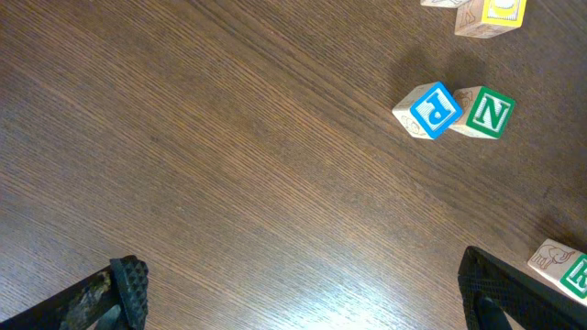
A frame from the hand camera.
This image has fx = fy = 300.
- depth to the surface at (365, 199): 0.246 metres
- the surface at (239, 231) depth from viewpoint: 0.241 metres
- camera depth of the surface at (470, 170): 0.251 metres
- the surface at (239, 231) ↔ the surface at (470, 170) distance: 0.199 metres
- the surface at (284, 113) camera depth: 0.230 metres
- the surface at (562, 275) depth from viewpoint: 0.241 metres
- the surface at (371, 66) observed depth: 0.231 metres
